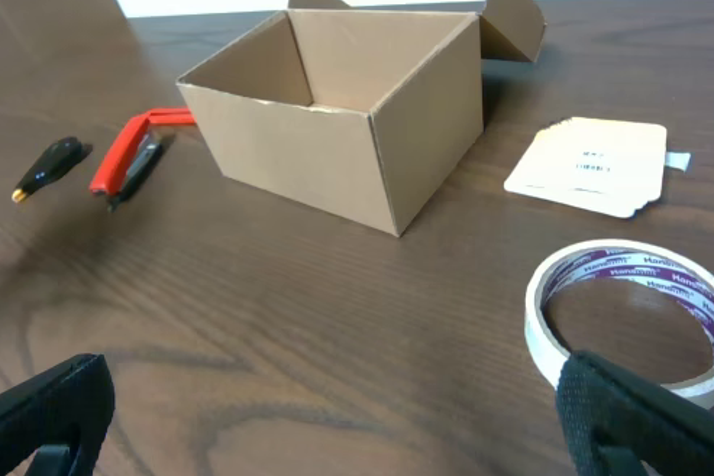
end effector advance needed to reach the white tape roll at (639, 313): 129 mm
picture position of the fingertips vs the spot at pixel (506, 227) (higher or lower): lower
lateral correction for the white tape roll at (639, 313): right
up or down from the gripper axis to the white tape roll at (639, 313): down
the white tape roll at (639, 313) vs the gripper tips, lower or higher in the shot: higher
